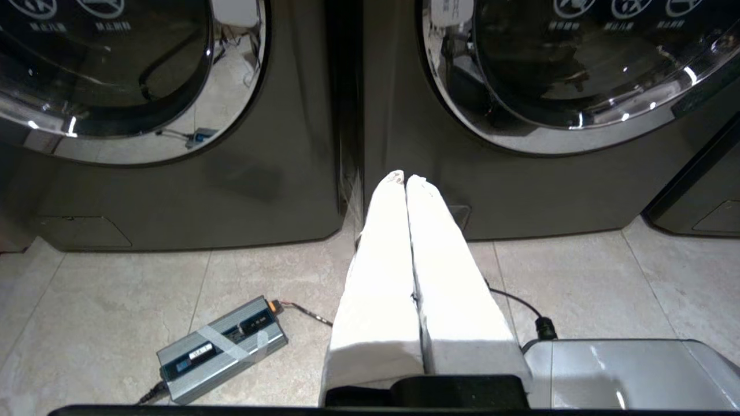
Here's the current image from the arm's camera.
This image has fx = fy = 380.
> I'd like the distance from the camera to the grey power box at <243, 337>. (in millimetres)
707 mm.
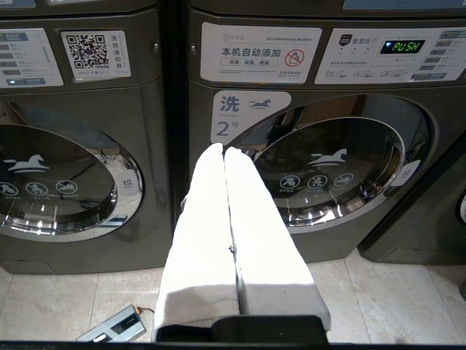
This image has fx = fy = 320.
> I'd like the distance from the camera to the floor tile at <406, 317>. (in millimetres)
1173 mm.
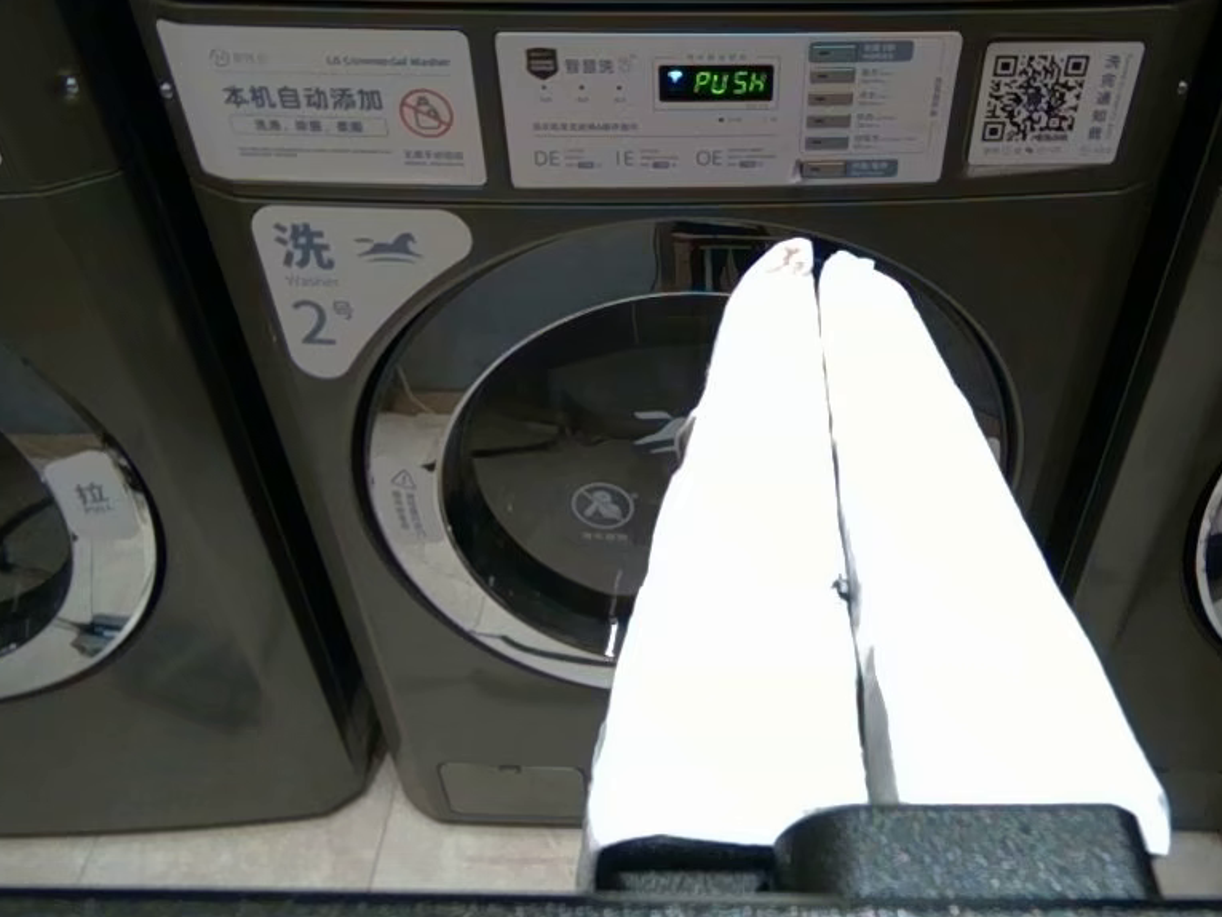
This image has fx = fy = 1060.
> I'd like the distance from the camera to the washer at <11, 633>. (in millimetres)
968 mm.
